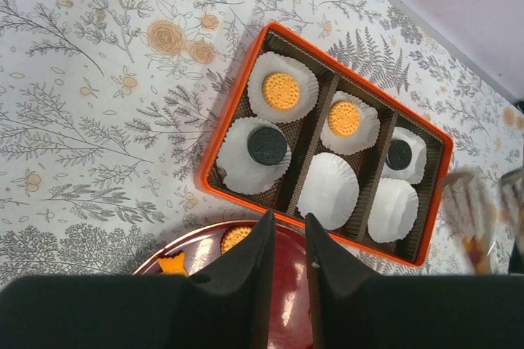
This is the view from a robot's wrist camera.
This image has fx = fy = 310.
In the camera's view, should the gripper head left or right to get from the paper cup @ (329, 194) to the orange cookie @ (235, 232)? left
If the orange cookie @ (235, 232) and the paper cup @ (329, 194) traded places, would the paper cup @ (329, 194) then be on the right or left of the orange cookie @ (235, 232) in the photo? left
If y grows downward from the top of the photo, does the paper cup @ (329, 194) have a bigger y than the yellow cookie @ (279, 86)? yes
